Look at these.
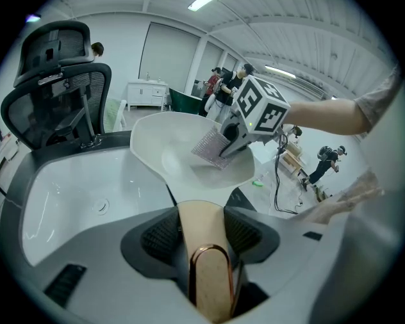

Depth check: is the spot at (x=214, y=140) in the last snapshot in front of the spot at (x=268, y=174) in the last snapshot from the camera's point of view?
Yes.
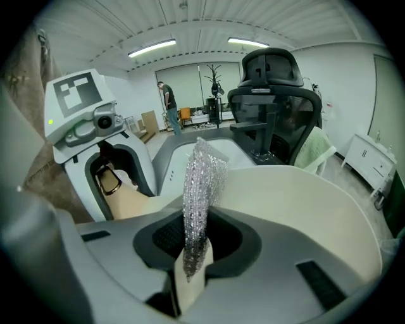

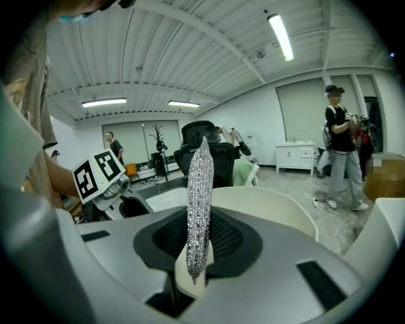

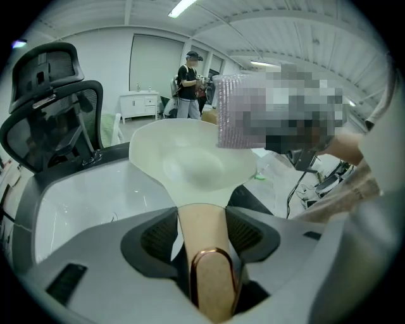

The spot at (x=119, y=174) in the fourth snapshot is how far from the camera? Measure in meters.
0.23
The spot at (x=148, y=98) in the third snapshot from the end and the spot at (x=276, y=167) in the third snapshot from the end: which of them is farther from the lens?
spot at (x=148, y=98) in the third snapshot from the end
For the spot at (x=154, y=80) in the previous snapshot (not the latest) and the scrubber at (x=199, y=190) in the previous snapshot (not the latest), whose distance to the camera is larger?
spot at (x=154, y=80) in the previous snapshot (not the latest)
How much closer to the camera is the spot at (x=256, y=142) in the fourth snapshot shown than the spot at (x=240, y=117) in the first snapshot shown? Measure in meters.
0.05
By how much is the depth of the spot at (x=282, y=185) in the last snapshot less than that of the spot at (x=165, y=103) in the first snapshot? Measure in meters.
1.13
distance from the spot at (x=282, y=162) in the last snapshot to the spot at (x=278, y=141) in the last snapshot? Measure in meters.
2.85
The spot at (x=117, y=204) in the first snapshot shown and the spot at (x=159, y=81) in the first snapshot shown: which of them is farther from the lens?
spot at (x=159, y=81) in the first snapshot shown
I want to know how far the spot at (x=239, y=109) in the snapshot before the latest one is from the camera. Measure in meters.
3.21
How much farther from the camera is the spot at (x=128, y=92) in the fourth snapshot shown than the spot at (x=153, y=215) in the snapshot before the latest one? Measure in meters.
1.93
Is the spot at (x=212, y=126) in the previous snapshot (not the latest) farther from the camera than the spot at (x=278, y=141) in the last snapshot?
Yes.
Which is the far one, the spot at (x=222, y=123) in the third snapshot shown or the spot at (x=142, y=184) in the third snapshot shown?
spot at (x=222, y=123) in the third snapshot shown
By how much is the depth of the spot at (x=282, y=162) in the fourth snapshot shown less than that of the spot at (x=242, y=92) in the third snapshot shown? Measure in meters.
0.72
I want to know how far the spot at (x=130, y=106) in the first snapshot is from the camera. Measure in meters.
2.16
